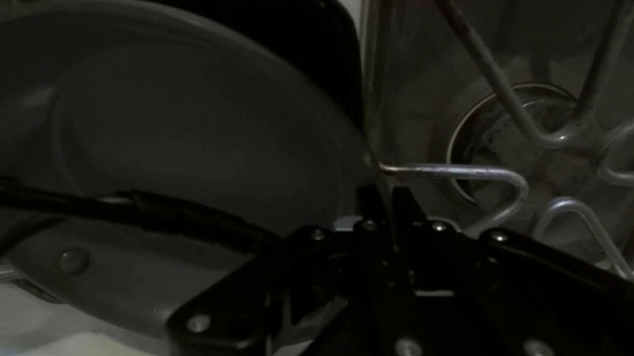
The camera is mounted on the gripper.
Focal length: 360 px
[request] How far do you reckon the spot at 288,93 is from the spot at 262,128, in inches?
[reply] 1.0 in
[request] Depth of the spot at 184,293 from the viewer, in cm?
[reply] 22.4 cm
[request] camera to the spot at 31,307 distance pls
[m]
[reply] 0.274 m
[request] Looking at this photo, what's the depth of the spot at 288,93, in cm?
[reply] 17.1 cm
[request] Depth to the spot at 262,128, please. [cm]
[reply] 18.5 cm
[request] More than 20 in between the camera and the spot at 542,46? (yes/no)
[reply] no
